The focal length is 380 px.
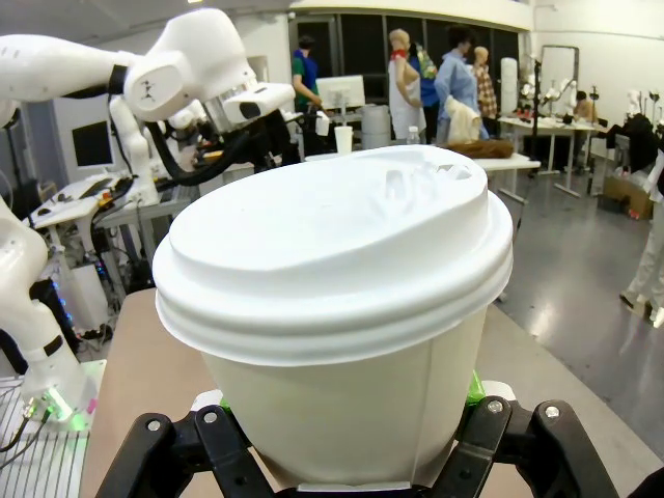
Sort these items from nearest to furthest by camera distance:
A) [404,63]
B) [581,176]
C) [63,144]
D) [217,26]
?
[217,26] < [404,63] < [581,176] < [63,144]

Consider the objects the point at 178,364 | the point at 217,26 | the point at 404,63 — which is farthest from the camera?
the point at 404,63

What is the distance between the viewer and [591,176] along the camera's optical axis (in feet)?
13.74

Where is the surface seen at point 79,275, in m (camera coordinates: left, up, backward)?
(1.578, -0.111, -2.001)

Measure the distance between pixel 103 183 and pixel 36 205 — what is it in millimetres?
589

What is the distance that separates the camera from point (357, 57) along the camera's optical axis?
5.79m

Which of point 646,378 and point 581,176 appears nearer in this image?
point 646,378

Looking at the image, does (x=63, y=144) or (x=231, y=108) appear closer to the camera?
(x=231, y=108)

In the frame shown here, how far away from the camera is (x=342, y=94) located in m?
4.78

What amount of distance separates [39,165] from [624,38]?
879.9 centimetres

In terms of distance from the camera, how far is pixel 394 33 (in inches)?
108.04

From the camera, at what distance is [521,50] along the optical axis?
5927 mm

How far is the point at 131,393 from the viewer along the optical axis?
559mm

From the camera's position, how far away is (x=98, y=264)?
2070 millimetres

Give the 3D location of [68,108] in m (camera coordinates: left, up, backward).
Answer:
(4.333, 2.461, -4.823)

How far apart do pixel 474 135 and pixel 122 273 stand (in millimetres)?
2587

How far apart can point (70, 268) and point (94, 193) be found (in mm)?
527

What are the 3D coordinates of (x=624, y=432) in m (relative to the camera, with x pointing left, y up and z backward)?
(-0.453, -0.271, -0.414)

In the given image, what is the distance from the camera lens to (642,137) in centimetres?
285.7

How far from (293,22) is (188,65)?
240.04 inches

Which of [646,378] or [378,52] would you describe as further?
[378,52]

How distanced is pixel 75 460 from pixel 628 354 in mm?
2344

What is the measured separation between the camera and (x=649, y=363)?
144.1 cm
